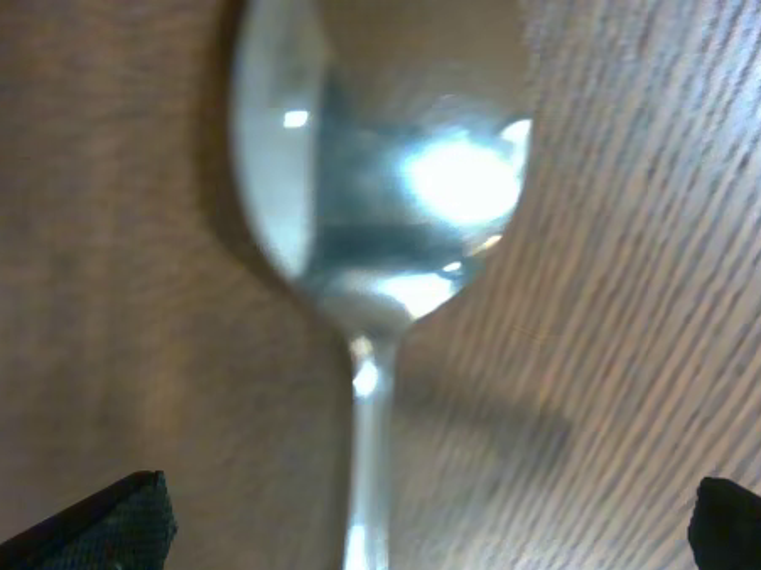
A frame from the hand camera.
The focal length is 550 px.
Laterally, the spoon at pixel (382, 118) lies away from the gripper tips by 0.7 cm left.
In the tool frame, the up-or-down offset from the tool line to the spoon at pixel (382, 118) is 6.1 cm up.
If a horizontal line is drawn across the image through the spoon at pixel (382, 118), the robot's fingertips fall below it.
